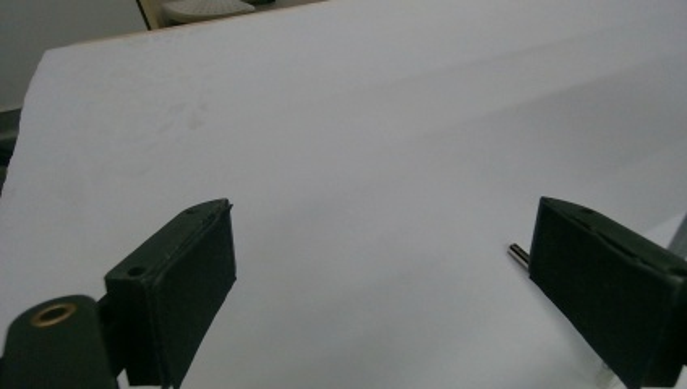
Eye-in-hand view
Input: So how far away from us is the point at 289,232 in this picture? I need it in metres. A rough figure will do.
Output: 0.20 m
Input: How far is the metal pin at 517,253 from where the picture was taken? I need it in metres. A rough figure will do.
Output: 0.18 m
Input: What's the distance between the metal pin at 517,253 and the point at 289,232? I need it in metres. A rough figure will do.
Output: 0.12 m
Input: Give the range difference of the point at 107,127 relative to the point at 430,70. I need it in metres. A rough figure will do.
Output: -0.05 m
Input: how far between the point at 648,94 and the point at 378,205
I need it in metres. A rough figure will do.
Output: 0.26 m
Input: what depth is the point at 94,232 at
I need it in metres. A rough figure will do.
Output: 0.20 m
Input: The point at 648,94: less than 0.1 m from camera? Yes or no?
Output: No
